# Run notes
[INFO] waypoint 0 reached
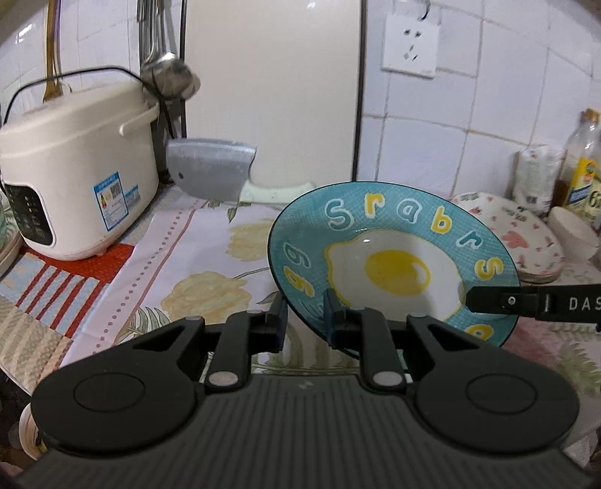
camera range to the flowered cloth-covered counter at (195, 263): 313 millimeters
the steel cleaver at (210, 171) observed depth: 419 millimeters
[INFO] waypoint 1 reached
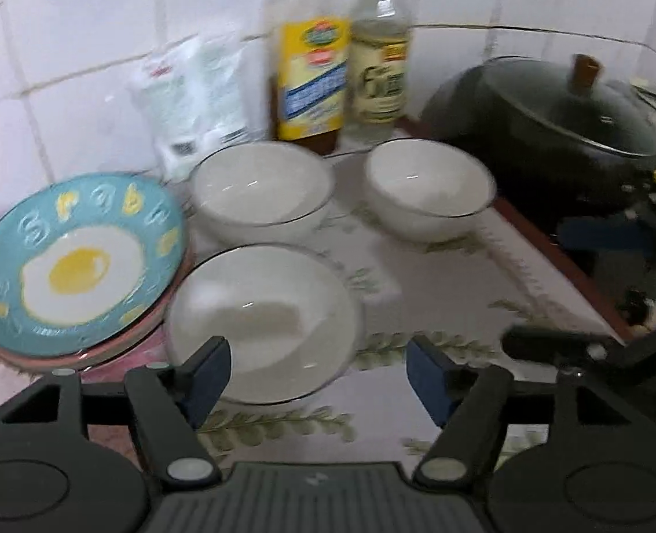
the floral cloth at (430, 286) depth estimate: 362 millimeters
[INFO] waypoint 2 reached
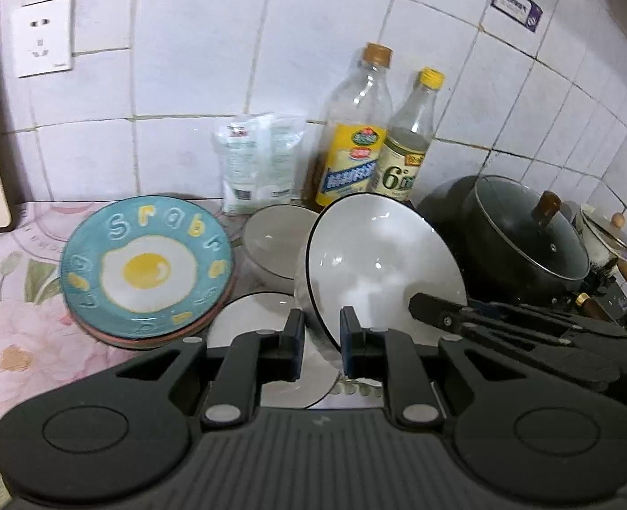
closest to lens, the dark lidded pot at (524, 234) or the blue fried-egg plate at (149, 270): The blue fried-egg plate
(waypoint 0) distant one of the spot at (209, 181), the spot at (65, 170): The spot at (209, 181)
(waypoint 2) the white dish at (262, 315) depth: 363 millimeters
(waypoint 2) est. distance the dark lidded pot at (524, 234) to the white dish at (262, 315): 380 millimeters
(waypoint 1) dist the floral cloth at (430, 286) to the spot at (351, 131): 235 millimeters
